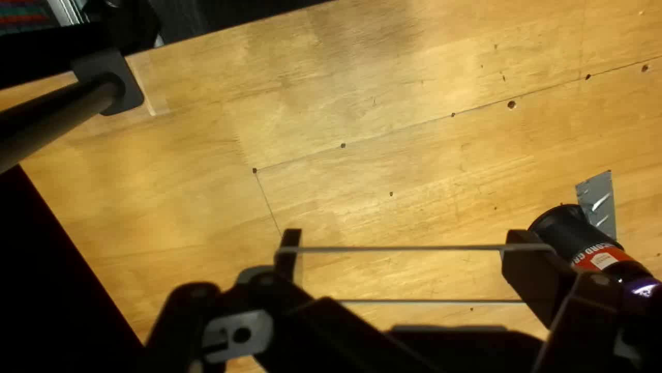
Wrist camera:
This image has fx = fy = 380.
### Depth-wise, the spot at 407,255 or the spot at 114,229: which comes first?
spot at 114,229

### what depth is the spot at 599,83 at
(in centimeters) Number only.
43.2

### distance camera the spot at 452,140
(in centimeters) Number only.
44.0

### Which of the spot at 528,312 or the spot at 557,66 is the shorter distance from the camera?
spot at 557,66

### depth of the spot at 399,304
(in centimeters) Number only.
53.5

